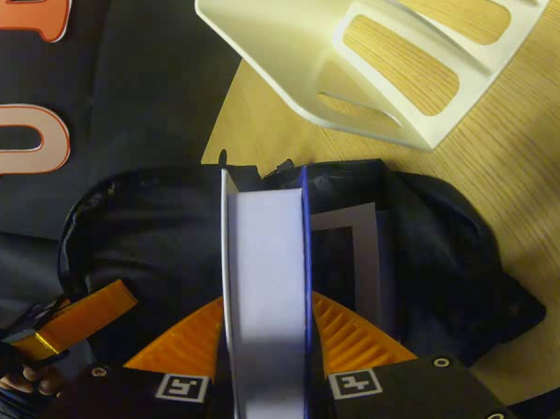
How far is the surface at [215, 87] from me, looking through this camera?
A. 1083 mm
B. 375 mm
C. 638 mm
C
which is nearer, the surface at [300, 212] or the surface at [159, 128]
A. the surface at [159, 128]
B. the surface at [300, 212]
B
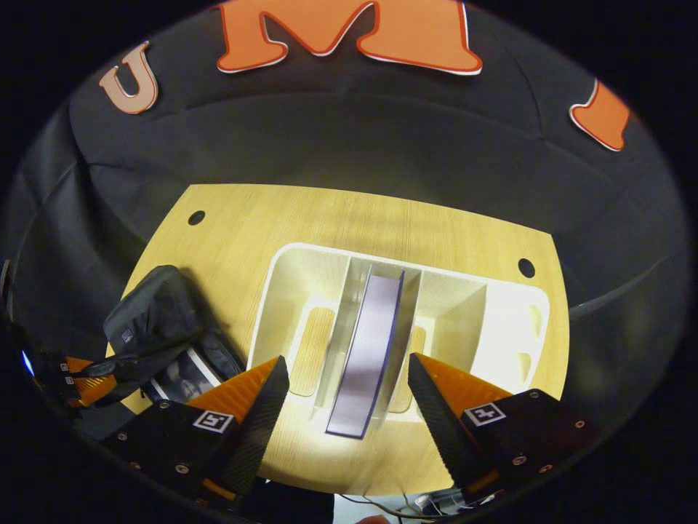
How far is the surface at [485, 290] from me, looking through this camera?
A. 143 mm
B. 235 mm
C. 386 mm
D. 635 mm
B
which is nearer, the surface at [530, 204] or the surface at [458, 364]
A. the surface at [458, 364]
B. the surface at [530, 204]
A
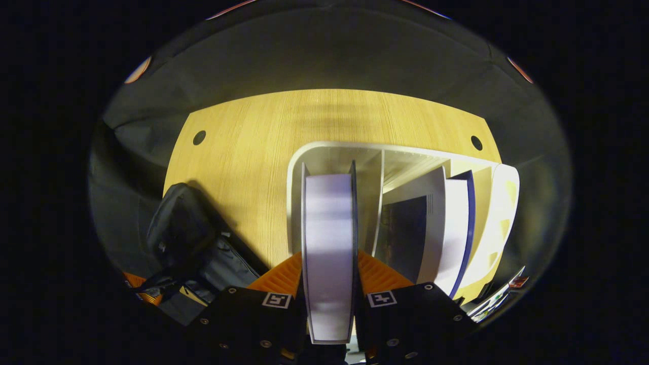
How far is the surface at [367, 296] from me, looking through this camera?
A. 306 mm
B. 30 mm
C. 141 mm
D. 65 mm
D
which is nearer, the surface at [354, 188] or the surface at [352, 100]
A. the surface at [352, 100]
B. the surface at [354, 188]
B
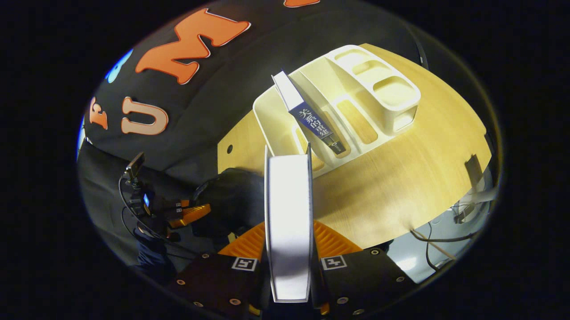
How far is the surface at [369, 219] from me, looking through this camera?
A. 114 mm
B. 266 mm
C. 174 mm
B
which is nearer, the surface at [220, 155] or the surface at [382, 127]
A. the surface at [382, 127]
B. the surface at [220, 155]
A
